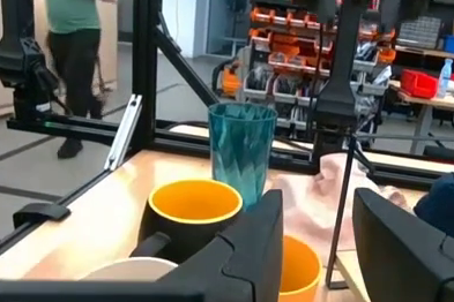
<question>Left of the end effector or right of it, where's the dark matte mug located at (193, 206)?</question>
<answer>left</answer>
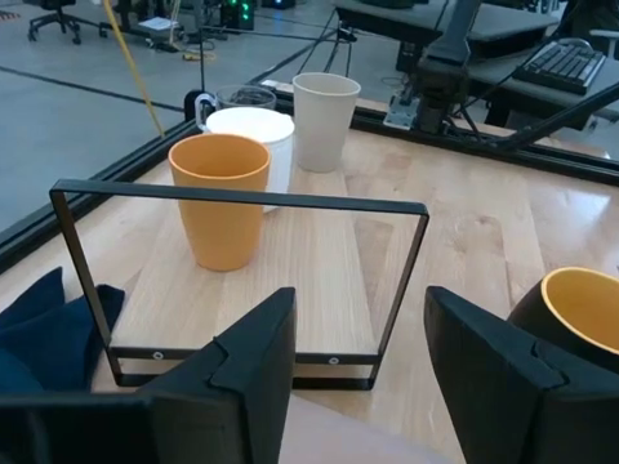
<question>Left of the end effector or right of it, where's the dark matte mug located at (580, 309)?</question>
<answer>right</answer>
